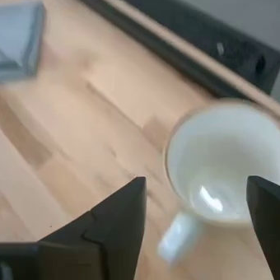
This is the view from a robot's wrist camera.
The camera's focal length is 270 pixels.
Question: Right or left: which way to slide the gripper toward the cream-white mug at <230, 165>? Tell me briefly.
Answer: Right!

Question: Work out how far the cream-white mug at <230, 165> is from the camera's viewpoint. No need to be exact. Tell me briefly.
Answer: Depth: 0.20 meters.

